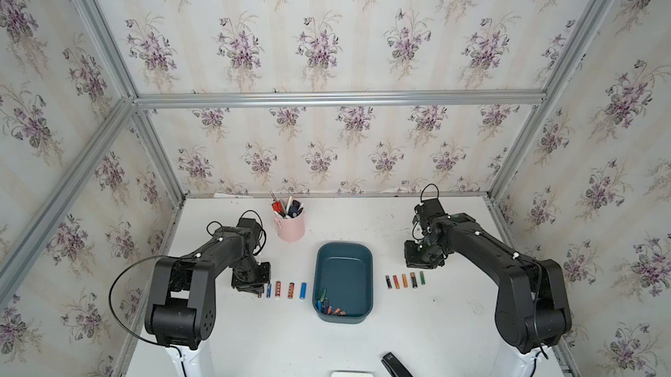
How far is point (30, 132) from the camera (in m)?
0.648
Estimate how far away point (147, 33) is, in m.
0.839
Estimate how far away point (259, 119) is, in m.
1.036
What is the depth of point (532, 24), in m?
0.842
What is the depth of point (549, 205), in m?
1.009
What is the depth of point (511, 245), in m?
1.142
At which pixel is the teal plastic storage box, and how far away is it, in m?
(347, 276), 1.000 m
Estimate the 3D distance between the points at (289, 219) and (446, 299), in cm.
52.1
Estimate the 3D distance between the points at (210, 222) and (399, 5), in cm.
70.0
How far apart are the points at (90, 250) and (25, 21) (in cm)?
48.5
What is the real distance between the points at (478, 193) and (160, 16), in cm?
116.4
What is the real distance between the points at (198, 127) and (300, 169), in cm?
35.7
